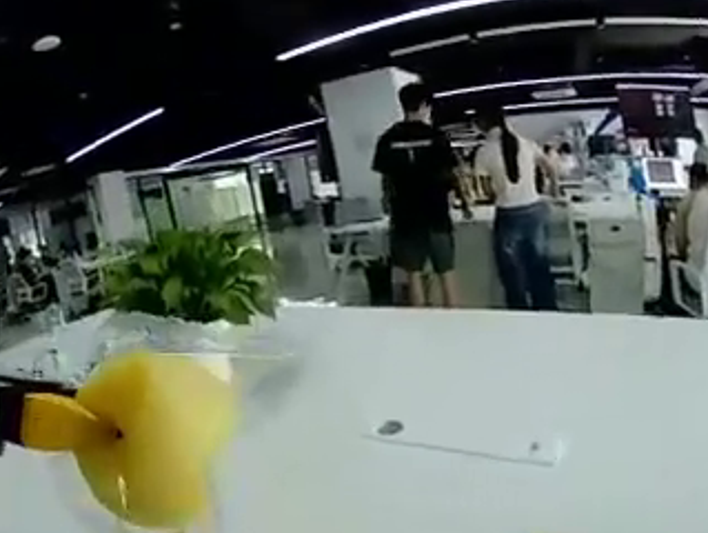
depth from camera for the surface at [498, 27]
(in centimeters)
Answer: 456.0 cm, roughly.
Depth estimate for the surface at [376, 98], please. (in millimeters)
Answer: Its depth is about 5504 mm.
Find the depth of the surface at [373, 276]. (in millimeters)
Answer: The depth is 4626 mm.
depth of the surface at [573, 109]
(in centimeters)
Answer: It's roughly 564.9 cm from the lens.
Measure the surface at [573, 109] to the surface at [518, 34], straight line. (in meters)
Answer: It comes to 1.469 m.
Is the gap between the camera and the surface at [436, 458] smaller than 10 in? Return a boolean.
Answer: False
